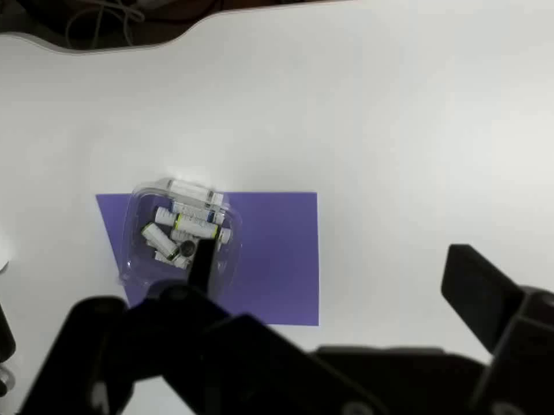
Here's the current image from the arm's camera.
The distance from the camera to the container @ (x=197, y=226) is 22.7 in.
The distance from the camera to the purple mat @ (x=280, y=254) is 25.5 in.
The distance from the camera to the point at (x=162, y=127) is 21.7 in.
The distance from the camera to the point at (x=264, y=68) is 19.8 in.
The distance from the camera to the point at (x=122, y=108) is 21.3 in.
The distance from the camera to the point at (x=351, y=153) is 21.8 in.
